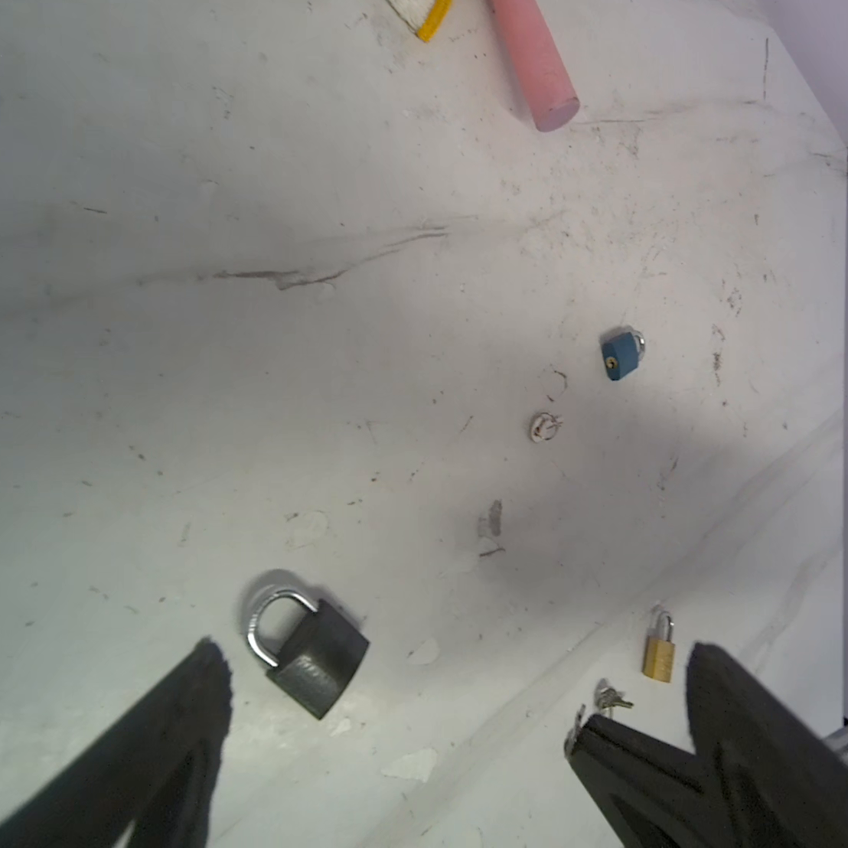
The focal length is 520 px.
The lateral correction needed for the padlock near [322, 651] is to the left.
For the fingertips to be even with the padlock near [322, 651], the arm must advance 3.0 inches.
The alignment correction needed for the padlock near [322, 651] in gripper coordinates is 2.1 inches left and 3.6 inches down.
